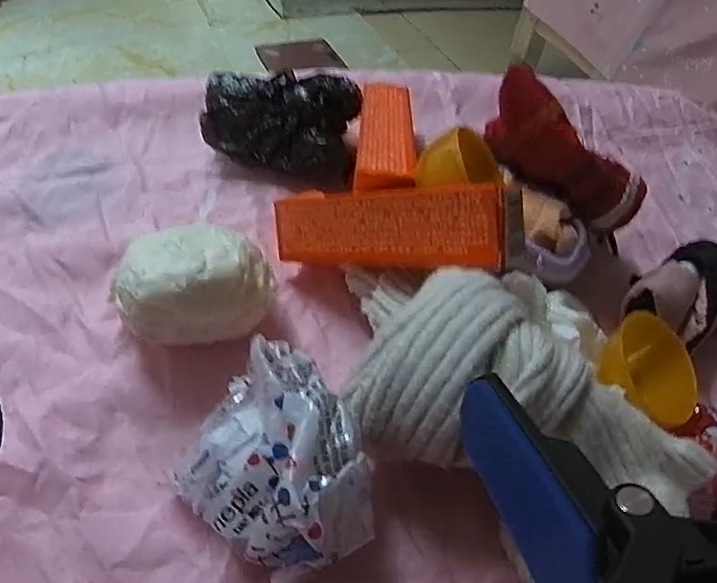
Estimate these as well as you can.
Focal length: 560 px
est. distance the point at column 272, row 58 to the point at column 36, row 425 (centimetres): 177
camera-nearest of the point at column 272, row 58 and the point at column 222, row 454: point at column 222, row 454
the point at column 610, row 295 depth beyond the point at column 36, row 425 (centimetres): 8
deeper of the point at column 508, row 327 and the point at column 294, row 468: point at column 508, row 327
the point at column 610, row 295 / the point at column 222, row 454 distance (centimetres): 19
